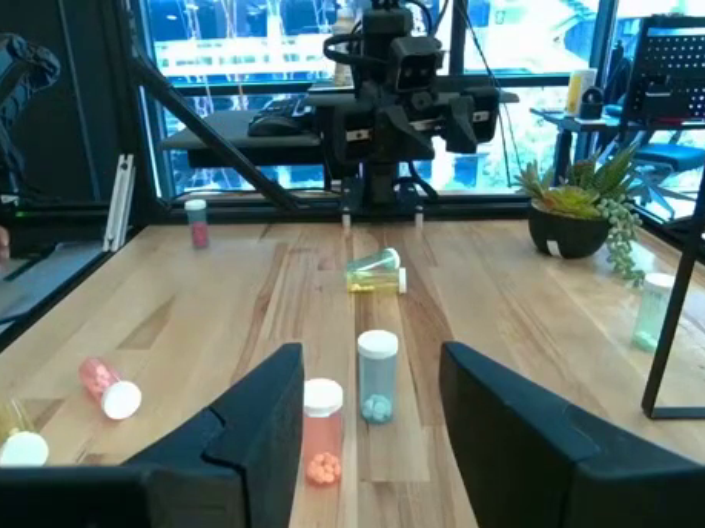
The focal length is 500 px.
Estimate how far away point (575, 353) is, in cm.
42.3
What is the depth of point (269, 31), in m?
2.936
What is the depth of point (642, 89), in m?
2.099
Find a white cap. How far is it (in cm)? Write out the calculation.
Location: (123, 393)
Endpoints: (102, 400), (140, 400)
Size in the image = 140 − 102 = 38 px
Real size ≈ 2.6 cm
Depth = focal length × real size ÷ size in the image = 500 × 2.6 ÷ 38 = 34.2 cm
